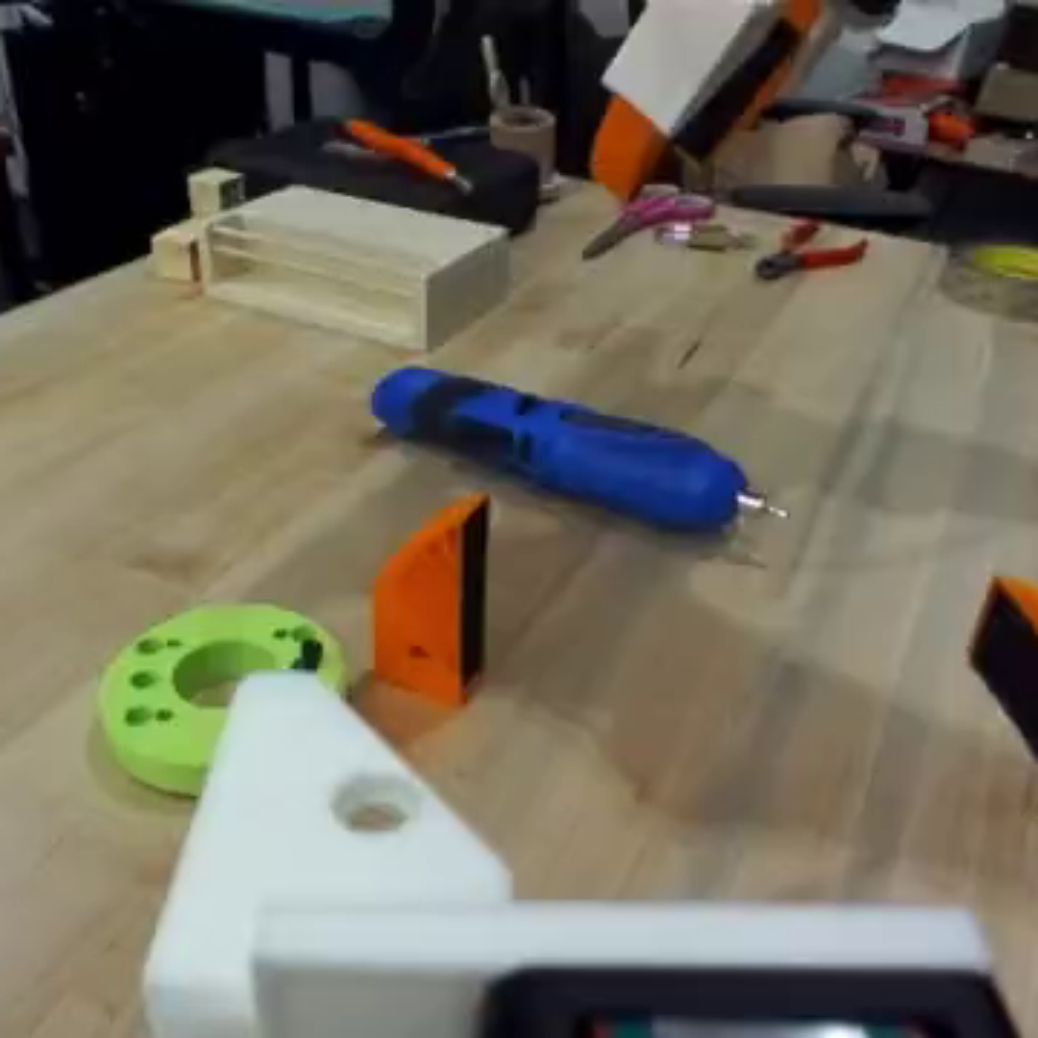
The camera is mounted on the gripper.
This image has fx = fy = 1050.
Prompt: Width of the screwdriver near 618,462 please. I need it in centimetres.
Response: About 4.3 centimetres.

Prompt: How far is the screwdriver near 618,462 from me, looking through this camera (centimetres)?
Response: About 50.0 centimetres.

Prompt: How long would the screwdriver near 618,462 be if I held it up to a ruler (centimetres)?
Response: About 22.0 centimetres.

